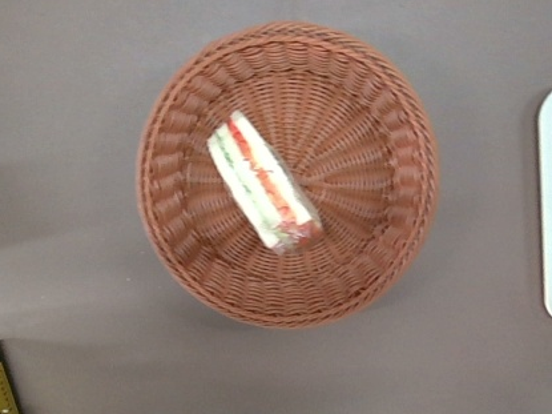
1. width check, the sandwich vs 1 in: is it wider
yes
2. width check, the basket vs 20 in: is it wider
no
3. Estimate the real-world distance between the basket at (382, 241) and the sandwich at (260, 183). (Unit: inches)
roughly 6.2 in
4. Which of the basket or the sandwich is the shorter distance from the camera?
the sandwich
